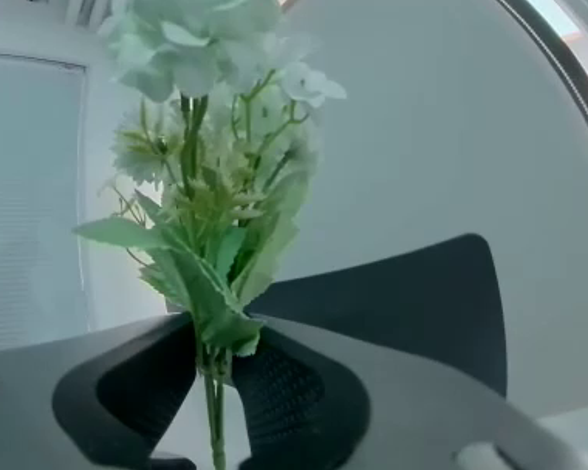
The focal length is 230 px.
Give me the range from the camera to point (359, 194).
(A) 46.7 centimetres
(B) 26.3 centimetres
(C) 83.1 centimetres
(A) 46.7 centimetres
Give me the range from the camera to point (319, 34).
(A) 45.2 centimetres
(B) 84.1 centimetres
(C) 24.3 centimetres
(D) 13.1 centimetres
(A) 45.2 centimetres
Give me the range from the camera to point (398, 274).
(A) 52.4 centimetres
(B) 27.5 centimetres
(B) 27.5 centimetres
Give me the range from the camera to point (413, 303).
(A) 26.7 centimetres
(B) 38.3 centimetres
(A) 26.7 centimetres
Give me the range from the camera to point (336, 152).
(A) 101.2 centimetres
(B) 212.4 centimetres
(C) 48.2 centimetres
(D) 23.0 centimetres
(C) 48.2 centimetres
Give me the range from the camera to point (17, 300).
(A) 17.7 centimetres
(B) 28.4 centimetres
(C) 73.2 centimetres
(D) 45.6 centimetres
(D) 45.6 centimetres
